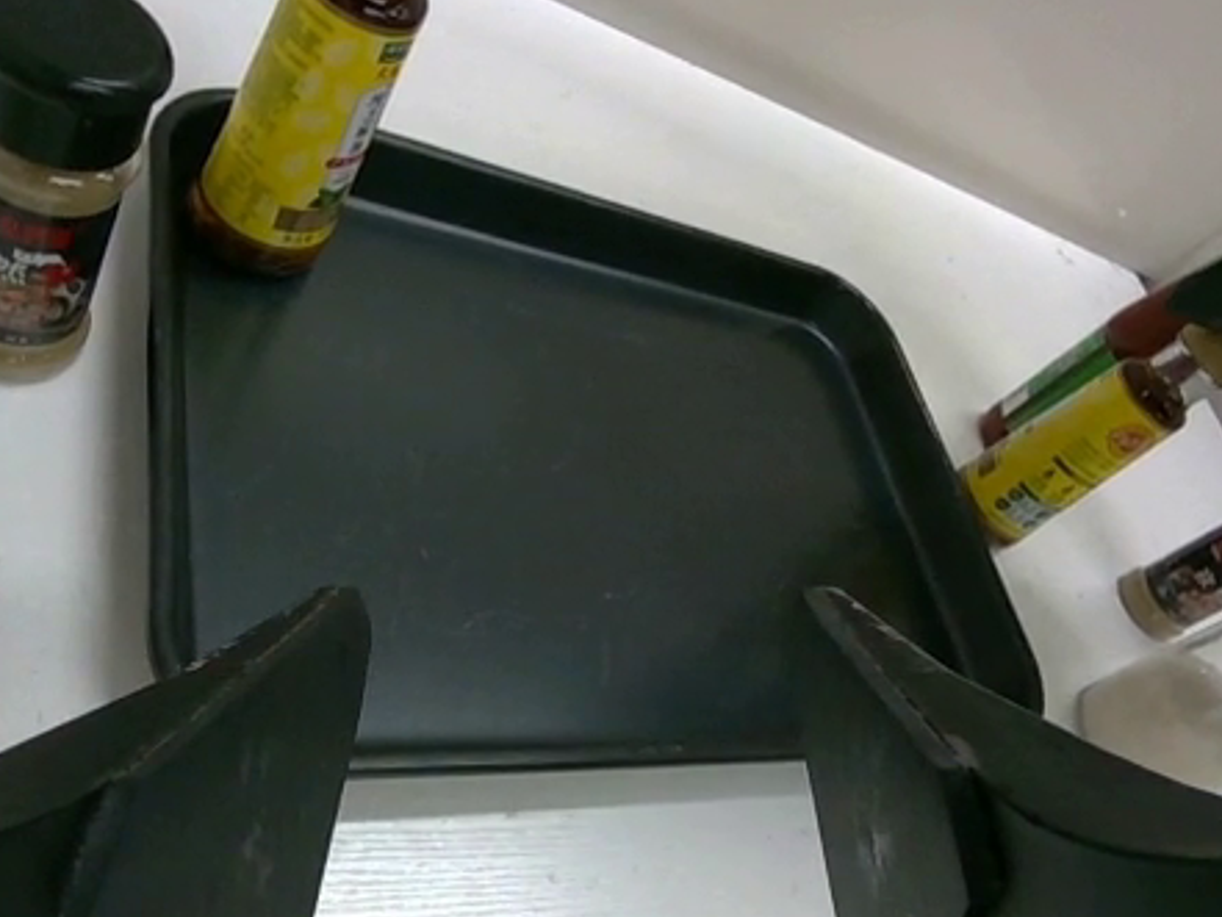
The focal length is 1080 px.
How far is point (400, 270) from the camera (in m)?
0.396
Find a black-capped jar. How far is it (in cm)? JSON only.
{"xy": [70, 62], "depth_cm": 22.2}
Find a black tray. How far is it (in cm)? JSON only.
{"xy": [583, 433], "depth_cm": 40.3}
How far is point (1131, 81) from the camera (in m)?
0.705
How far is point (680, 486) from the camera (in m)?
0.416
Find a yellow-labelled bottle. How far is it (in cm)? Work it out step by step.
Location: (311, 101)
Edge pixels: (278, 6), (402, 62)
Size in pixels = sqrt((402 - 278)**2 + (62 - 6)**2) = 136 px
True size ~ 3.6 cm
Distance = focal length * true size / size in pixels = 1080 * 3.6 / 136 = 28.6 cm
